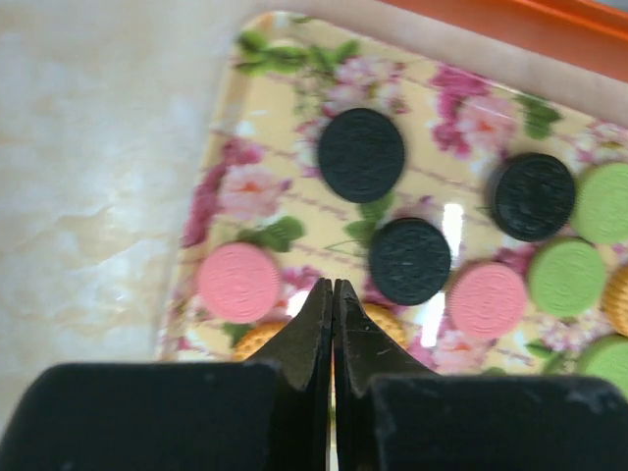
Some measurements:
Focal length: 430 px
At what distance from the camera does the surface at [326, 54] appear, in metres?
~0.213 m.
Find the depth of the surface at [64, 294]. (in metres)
~0.238 m.
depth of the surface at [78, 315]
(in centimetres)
~24.1 cm.
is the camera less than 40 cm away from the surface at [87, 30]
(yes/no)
Yes.
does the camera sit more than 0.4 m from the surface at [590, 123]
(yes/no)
No.
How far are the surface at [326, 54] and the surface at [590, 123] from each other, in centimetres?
~14.1 cm.
